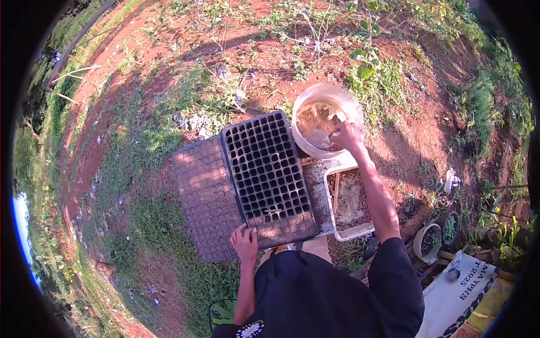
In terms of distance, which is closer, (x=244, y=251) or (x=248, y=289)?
(x=248, y=289)

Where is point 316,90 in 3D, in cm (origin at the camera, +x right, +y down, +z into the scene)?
(14.1, -28.3, 55.5)

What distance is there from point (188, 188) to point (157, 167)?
1.347 meters

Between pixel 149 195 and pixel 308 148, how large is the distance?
72.30 inches

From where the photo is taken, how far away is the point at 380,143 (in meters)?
1.400

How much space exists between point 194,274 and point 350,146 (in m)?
1.870

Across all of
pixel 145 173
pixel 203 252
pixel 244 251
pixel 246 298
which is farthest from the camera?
pixel 145 173

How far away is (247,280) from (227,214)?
284 millimetres

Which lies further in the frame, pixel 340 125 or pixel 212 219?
pixel 212 219

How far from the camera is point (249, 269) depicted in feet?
1.737

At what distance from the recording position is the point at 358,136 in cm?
45.3

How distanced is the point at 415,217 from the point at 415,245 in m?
0.268

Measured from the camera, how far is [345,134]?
461 millimetres

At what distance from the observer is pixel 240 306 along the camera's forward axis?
39.7 centimetres

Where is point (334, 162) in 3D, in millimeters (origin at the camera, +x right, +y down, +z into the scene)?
(243, -32, 697)

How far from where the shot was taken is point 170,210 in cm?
143.4

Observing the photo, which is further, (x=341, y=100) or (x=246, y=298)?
(x=341, y=100)

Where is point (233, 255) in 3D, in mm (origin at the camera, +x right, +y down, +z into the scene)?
(-189, 365, 664)

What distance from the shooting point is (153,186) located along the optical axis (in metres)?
1.565

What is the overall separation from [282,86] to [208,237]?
1.365 meters

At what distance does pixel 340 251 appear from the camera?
1291 mm

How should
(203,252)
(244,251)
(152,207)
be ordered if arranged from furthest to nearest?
1. (152,207)
2. (203,252)
3. (244,251)

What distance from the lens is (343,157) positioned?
69.8 centimetres
